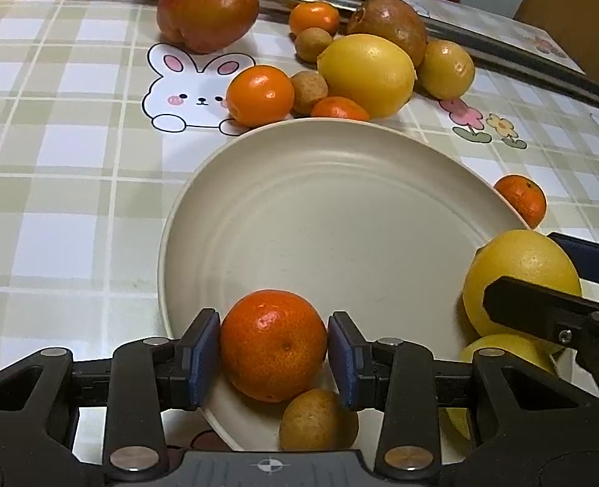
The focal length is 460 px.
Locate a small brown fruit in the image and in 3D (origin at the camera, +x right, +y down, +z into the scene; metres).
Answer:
(318, 420), at (0.006, 0.053, 0.132)

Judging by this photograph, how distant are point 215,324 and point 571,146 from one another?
38.2 centimetres

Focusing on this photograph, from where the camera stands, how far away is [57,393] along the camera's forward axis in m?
0.075

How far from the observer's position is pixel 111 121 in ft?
0.762

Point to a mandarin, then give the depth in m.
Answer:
(273, 344), 0.136 m

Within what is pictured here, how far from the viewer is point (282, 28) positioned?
0.346 m

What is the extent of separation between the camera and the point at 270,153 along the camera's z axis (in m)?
0.222

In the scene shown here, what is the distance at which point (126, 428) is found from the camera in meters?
0.069

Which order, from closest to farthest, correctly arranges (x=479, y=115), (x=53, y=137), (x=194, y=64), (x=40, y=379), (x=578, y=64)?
(x=40, y=379) → (x=53, y=137) → (x=194, y=64) → (x=479, y=115) → (x=578, y=64)

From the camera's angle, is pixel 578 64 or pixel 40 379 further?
pixel 578 64

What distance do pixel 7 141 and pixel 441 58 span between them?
29.2 cm

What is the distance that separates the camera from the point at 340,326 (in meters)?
0.134

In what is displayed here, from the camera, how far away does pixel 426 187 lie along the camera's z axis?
25.2 cm

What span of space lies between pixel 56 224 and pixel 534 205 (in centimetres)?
25.5

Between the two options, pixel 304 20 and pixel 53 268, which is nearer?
pixel 53 268

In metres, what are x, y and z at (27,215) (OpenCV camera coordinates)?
(-0.121, -0.011, 0.183)

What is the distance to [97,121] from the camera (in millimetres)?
229

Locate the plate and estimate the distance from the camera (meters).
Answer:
(181, 226), 0.179 meters

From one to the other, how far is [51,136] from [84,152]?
0.075ft

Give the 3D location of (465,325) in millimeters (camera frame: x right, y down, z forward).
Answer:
(79, 39, 210)
